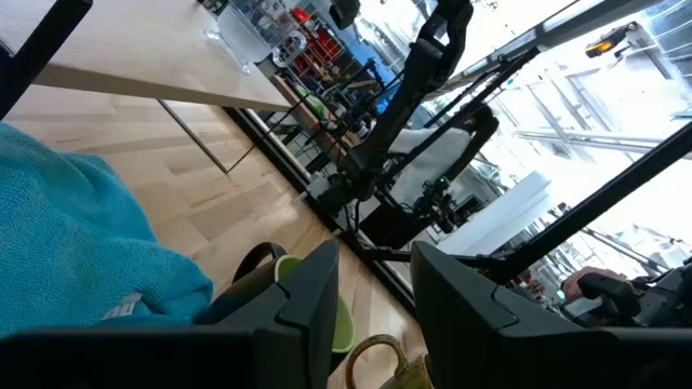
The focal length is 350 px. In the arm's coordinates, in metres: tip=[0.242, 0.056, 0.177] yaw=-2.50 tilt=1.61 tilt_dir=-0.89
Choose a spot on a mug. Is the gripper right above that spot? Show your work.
Mug: at (253, 279)
Where the gripper would land: below the picture
Offset right in the picture: about 0.006 m
Offset up in the picture: about 0.134 m
Picture right, in the arm's axes = (cos(yaw), sin(yaw)) = (cos(-2.50), sin(-2.50)) = (-0.801, -0.598)
Picture up, in the arm's axes = (-sin(yaw), cos(yaw)) = (0.598, -0.801)
Move = offset right * picture right + offset up * picture up = 0.006 * (-0.801, -0.598) + 0.134 * (0.598, -0.801) = (0.075, -0.111) m
Goal = tip + move = (0.242, 0.056) + (0.075, -0.111) = (0.317, -0.055) m
Length of the move = sqrt(0.075^2 + (-0.111)^2) = 0.134 m
Lined up (within 0.02 m)? 0.134 >= 0.02, so no
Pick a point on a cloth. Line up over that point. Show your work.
Cloth: at (82, 257)
Where the gripper would land: below the picture
Offset right in the picture: about -0.084 m
Offset up in the picture: about 0.098 m
Picture right, in the arm's axes = (cos(yaw), sin(yaw)) = (cos(-2.50), sin(-2.50)) = (-0.801, -0.598)
Picture up, in the arm's axes = (-sin(yaw), cos(yaw)) = (0.598, -0.801)
Move = offset right * picture right + offset up * picture up = -0.084 * (-0.801, -0.598) + 0.098 * (0.598, -0.801) = (0.126, -0.028) m
Goal = tip + move = (0.242, 0.056) + (0.126, -0.028) = (0.368, 0.028) m
Length of the move = sqrt(0.126^2 + (-0.028)^2) = 0.129 m
Lined up to begin with (within 0.02 m)? 0.129 >= 0.02, so no
